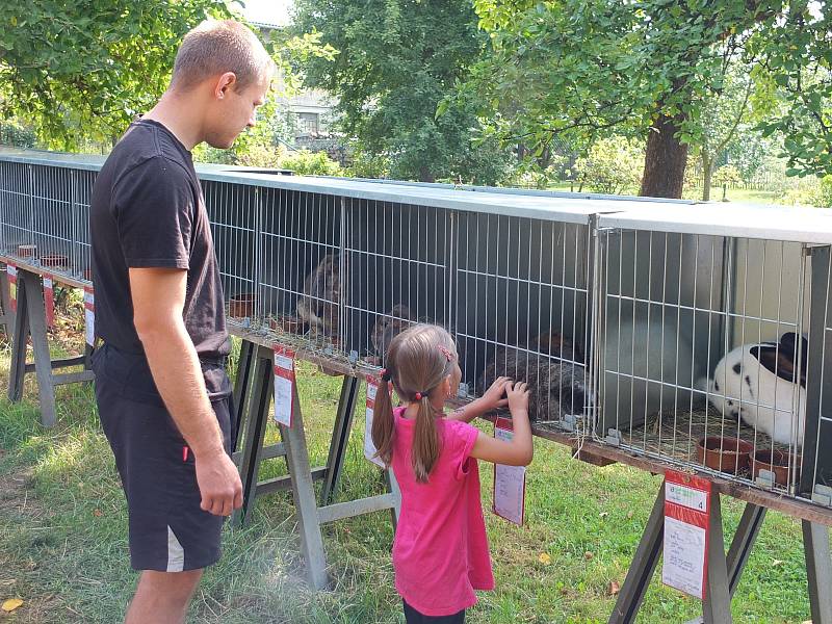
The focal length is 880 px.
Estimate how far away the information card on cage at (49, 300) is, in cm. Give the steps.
Edge pixels: (47, 276), (50, 330)
True size ≈ 39.8 cm
Apparent size = √((50 - 47)² + (330 - 276)²) = 54 px
Distance from the camera = focal length × true size / apparent size = 880 × 39.8 / 54 = 648.6 cm
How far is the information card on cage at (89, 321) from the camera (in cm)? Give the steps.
Edge pixels: (88, 287), (90, 346)
True size ≈ 36.8 cm
Apparent size = √((90 - 88)² + (346 - 287)²) = 59 px
Distance from the camera = focal length × true size / apparent size = 880 × 36.8 / 59 = 548.9 cm
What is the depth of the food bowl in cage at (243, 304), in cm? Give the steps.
Edge pixels: (228, 305), (254, 305)
True size ≈ 12.3 cm
Apparent size = 254 - 228 = 26 px
Distance from the camera = focal length × true size / apparent size = 880 × 12.3 / 26 = 416.3 cm
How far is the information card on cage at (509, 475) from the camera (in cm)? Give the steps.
Edge pixels: (511, 421), (508, 521)
True size ≈ 32.9 cm
Apparent size = √((511 - 508)² + (521 - 421)²) = 100 px
Distance from the camera = focal length × true size / apparent size = 880 × 32.9 / 100 = 289.5 cm
